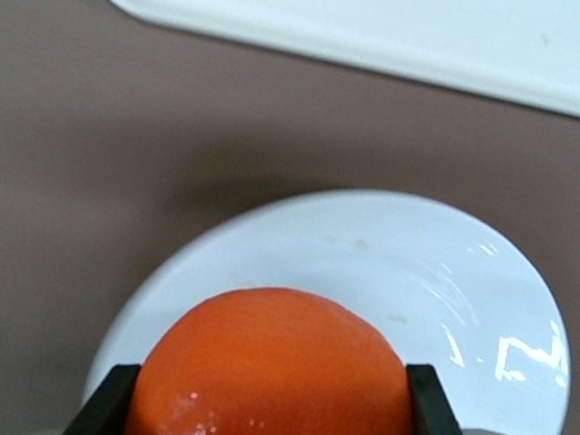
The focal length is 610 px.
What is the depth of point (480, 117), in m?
0.284
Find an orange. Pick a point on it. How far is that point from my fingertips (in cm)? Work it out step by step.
Where the fingertips would meet: pixel (272, 389), depth ≈ 16.4 cm
Orange: pixel (272, 418), depth ≈ 12.2 cm
Forward = object depth − fingertip depth = 12.2 − 16.4 = -4.2 cm
Right of the fingertips ≈ 0.3 cm
Down from the fingertips ≈ -1.0 cm
Total distance = √(forward² + right² + down²) = √((-4.2)² + 0.3² + (-1.0)²) = 4.3 cm
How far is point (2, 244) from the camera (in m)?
0.255
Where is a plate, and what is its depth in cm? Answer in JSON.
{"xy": [456, 298], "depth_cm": 29.7}
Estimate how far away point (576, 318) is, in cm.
32.5
